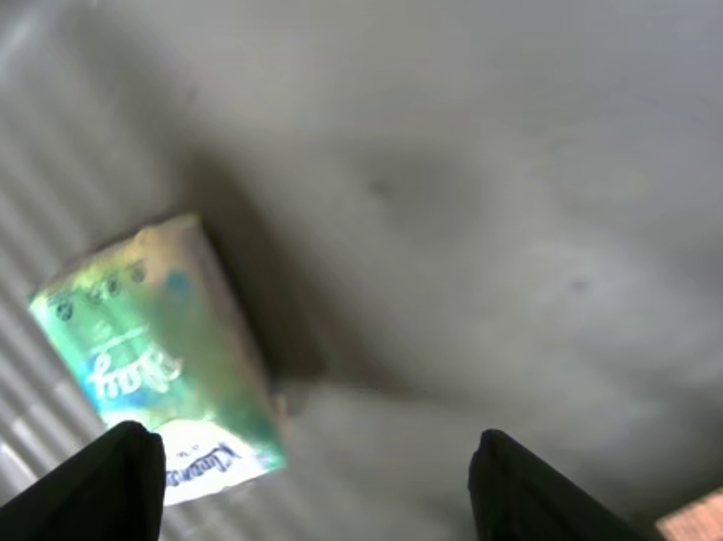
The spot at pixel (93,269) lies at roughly 14.1 cm from the camera.
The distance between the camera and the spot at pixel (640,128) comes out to 14.7 cm.
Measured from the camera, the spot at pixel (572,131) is 14.9 cm away.
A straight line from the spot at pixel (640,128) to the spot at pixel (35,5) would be 17.2 cm long.
